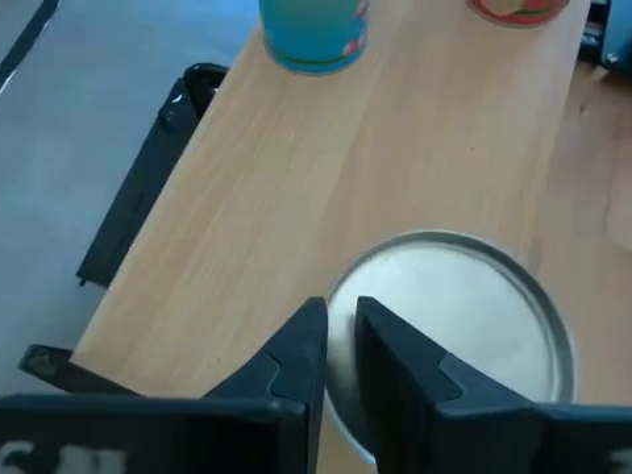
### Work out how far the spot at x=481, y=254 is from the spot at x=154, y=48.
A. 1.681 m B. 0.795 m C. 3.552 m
A

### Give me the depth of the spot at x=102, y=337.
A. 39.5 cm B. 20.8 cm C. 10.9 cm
B

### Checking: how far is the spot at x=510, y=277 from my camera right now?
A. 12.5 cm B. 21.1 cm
A

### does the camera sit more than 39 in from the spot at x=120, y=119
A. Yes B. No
A

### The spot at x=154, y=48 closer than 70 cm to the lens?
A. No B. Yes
A

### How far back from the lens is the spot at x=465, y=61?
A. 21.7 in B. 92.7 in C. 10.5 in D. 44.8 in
C

